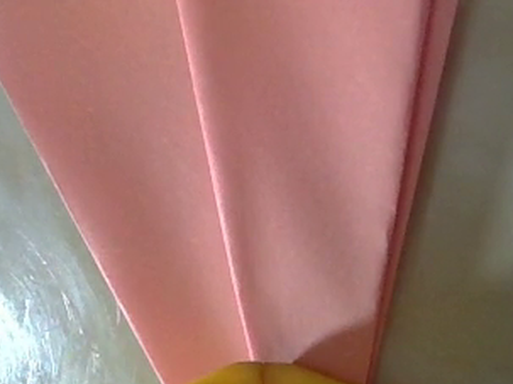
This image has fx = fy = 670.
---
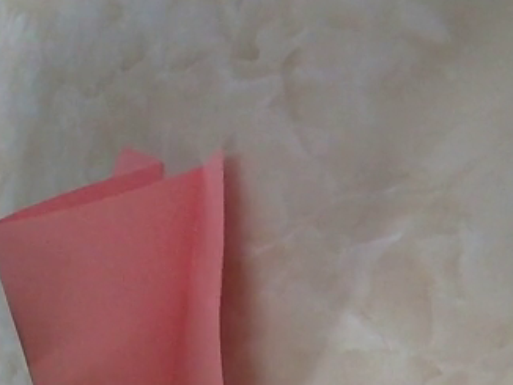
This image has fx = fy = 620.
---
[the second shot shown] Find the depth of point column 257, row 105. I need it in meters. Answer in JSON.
{"result_m": 0.202}

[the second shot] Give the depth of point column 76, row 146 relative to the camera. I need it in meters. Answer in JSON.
{"result_m": 0.296}

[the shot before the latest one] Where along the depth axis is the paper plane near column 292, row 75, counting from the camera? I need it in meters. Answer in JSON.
{"result_m": 0.079}

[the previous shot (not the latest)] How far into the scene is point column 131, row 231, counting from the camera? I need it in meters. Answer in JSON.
{"result_m": 0.105}

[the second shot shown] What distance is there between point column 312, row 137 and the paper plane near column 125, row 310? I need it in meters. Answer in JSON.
{"result_m": 0.089}

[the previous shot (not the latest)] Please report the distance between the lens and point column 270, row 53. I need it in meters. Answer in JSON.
{"result_m": 0.080}

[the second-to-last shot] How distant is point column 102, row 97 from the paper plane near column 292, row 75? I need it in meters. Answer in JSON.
{"result_m": 0.036}

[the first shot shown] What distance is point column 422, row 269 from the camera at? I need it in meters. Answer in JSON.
{"result_m": 0.079}

